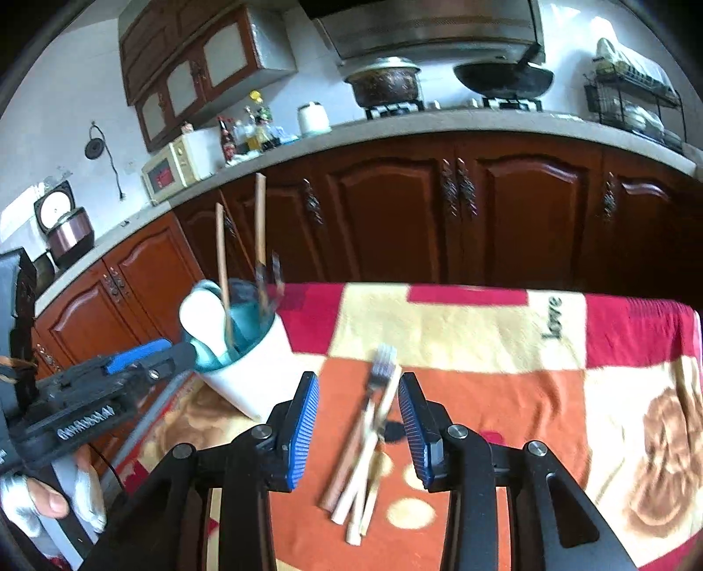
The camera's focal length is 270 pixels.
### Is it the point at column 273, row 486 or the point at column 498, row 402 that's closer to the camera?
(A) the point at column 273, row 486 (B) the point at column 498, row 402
A

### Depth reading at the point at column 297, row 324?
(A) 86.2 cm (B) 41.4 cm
B

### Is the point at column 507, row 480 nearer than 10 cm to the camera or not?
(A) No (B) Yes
B

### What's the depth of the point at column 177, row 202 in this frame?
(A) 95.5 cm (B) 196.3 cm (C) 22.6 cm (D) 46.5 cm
A

